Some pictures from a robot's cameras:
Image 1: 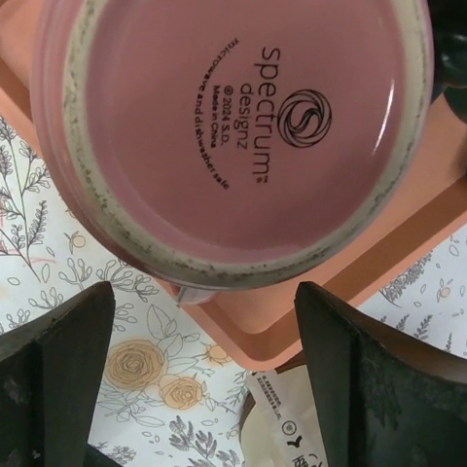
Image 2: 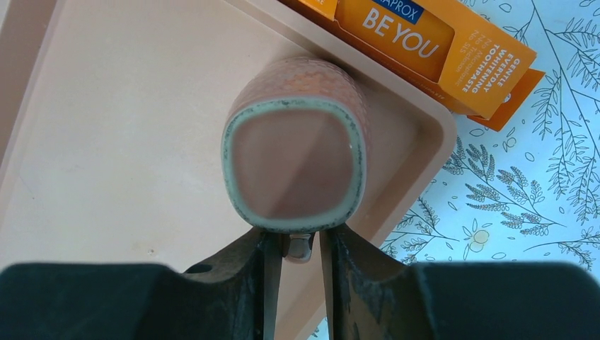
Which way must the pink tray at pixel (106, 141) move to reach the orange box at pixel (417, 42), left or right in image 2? right
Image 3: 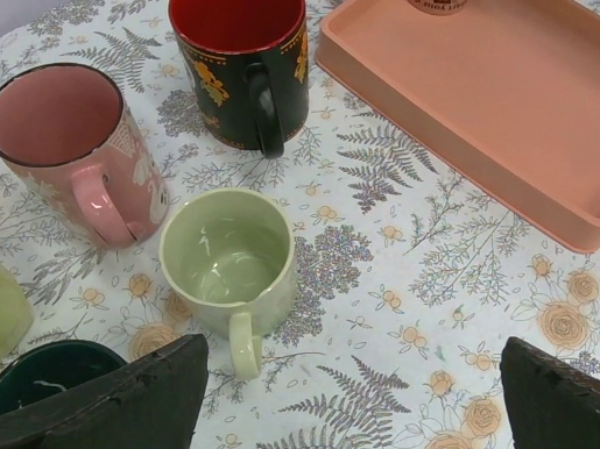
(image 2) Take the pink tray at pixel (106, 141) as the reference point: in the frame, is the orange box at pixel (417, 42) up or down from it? up
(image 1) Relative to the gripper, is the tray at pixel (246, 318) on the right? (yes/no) yes
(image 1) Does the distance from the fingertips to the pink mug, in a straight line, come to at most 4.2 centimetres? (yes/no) no
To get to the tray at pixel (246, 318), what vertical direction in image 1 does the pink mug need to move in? down
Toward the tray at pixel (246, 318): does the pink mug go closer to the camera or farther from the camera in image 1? farther
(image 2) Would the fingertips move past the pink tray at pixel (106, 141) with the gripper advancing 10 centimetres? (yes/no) yes
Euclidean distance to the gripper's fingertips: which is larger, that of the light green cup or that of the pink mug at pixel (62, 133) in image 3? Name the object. the pink mug
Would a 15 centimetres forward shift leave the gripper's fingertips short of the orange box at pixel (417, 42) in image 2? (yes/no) no
